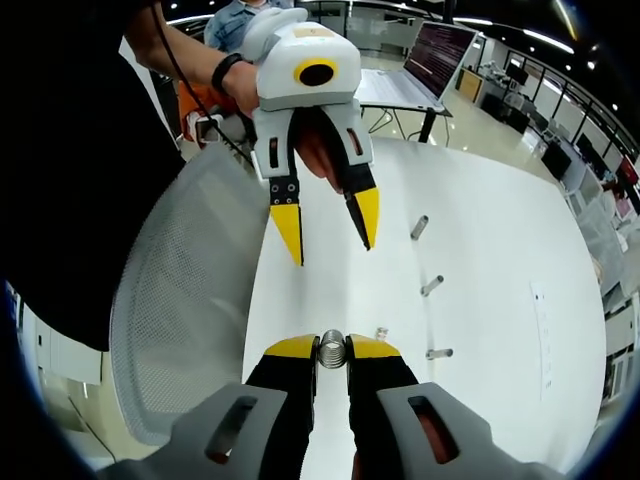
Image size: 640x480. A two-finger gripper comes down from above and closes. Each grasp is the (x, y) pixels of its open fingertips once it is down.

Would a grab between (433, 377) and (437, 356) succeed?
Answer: No

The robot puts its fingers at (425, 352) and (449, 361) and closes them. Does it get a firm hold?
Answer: Yes

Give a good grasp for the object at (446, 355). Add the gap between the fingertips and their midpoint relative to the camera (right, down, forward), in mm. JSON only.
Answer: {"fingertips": [[425, 369], [451, 340]], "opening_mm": 56, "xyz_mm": [150, 149, 231]}

